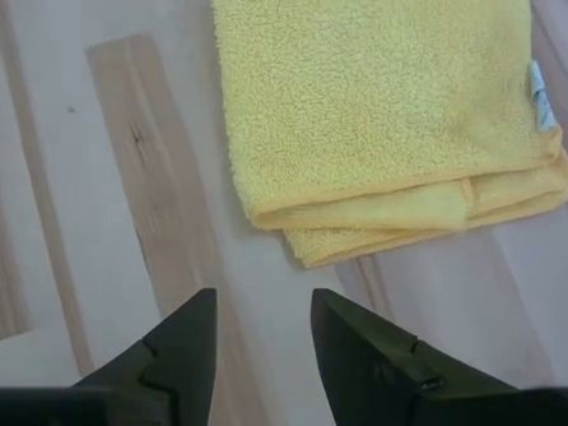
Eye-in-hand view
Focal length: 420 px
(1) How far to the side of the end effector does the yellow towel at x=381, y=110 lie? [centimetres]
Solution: Looks like 7.0 centimetres to the right.
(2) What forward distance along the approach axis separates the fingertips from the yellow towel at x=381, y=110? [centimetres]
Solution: Still 12.8 centimetres.
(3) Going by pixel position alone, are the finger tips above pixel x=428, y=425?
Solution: Yes.
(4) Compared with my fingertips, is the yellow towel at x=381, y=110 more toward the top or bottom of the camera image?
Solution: The yellow towel at x=381, y=110 is closer to the top edge than the fingertips.
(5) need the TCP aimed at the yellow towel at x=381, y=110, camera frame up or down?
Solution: Shift up.
